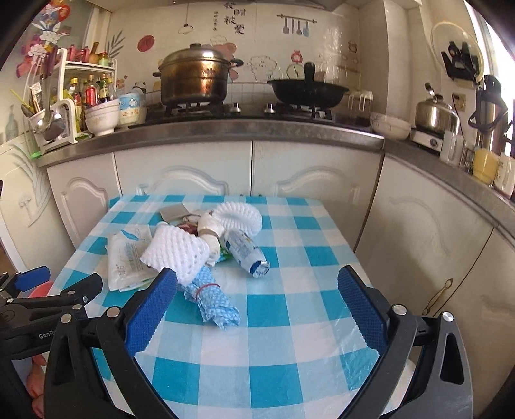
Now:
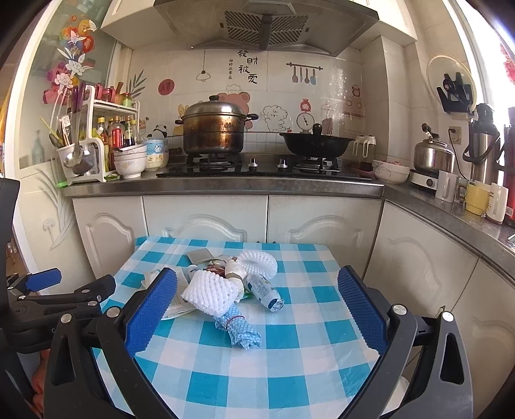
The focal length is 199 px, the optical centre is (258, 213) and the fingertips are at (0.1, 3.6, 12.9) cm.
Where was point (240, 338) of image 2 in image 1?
[211, 315]
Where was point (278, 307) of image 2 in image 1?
[262, 272]
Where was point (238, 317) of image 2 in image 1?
[211, 286]
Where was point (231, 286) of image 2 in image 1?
[198, 245]
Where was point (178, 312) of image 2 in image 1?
[141, 280]
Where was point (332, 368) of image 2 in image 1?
[331, 353]
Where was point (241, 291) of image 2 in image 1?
[217, 252]
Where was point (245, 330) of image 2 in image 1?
[218, 304]
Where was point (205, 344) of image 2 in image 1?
[172, 321]
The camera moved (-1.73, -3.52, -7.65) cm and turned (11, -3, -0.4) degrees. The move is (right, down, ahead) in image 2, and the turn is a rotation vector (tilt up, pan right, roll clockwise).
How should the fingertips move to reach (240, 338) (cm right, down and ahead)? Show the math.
In image 1: (211, 315)
Lens distortion: too large to triangulate
Depth ≈ 25.9 cm
Right of the camera ≈ -2.9 cm
Down from the camera ≈ 19.2 cm
From the fingertips = (right, down, depth) − fingertips = (-2.9, 19.2, 25.9) − (0.1, 3.6, 12.9) = (-3.0, 15.6, 13.0) cm
Between the fingers? no
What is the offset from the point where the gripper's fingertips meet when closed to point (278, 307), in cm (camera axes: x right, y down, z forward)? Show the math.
In image 1: (262, 272)
Lens distortion: too large to triangulate
Depth ≈ 35.2 cm
Right of the camera ≈ 3.7 cm
Down from the camera ≈ 18.2 cm
From the fingertips = (right, down, depth) − fingertips = (3.7, 18.2, 35.2) − (0.1, 3.6, 12.9) = (3.6, 14.6, 22.3) cm
Between the fingers? no
